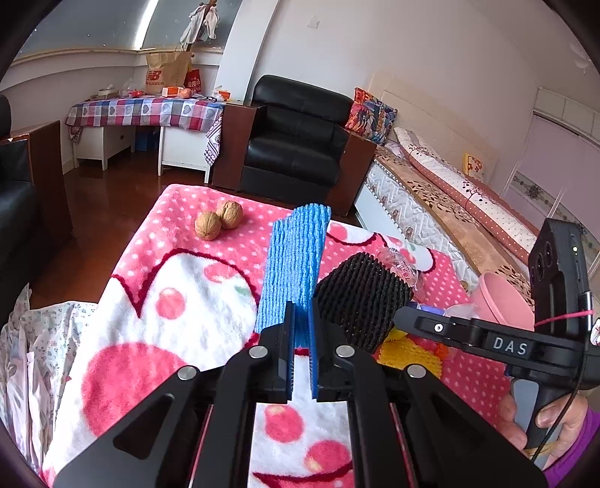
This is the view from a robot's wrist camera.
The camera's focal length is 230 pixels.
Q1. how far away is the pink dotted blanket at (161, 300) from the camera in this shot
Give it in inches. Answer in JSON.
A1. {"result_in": 7.0}

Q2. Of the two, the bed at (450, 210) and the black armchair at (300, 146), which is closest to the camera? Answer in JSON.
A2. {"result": "bed"}

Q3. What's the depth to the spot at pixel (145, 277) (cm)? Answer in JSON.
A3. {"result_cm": 18.4}

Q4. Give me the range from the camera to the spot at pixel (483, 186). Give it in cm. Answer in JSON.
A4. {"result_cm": 159.8}

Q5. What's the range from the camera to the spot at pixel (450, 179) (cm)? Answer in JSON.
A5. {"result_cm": 97.3}

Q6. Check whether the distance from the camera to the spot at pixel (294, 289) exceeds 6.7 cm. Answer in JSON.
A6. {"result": true}

